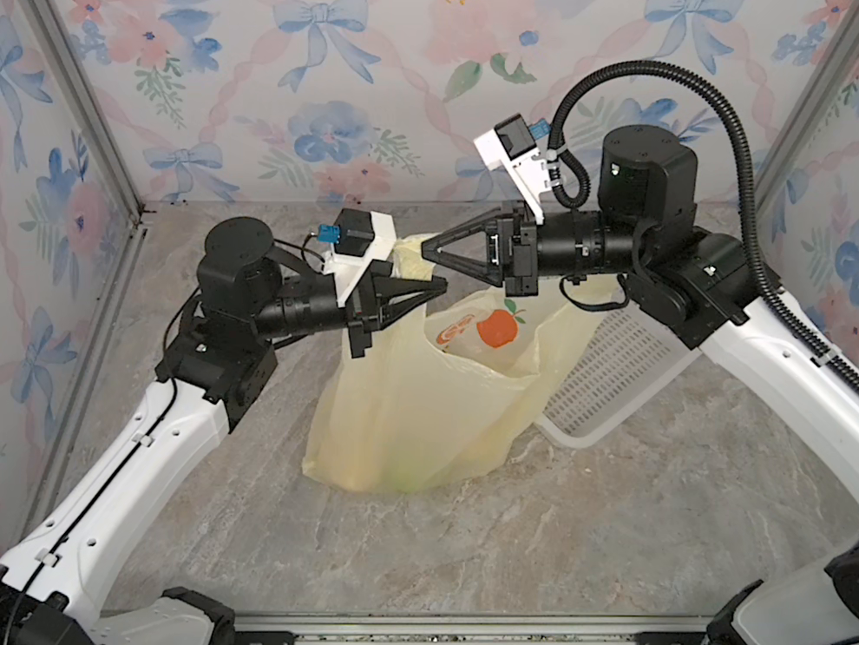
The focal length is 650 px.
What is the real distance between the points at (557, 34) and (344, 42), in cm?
33.2
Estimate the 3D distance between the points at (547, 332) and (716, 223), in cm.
65.7
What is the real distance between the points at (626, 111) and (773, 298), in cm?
72.3
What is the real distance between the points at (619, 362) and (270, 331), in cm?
62.8
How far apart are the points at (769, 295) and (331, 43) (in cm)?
76.8
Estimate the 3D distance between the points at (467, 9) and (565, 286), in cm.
57.1
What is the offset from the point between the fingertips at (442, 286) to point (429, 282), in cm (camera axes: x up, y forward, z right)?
0.4, -1.2, -1.3
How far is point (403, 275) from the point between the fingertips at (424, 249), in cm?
3.5
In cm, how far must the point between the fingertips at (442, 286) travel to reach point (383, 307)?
6.3
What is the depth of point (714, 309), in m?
0.474
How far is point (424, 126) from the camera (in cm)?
114.1
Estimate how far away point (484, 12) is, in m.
0.980
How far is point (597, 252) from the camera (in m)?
0.547
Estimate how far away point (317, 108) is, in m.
1.109
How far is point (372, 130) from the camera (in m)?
1.152
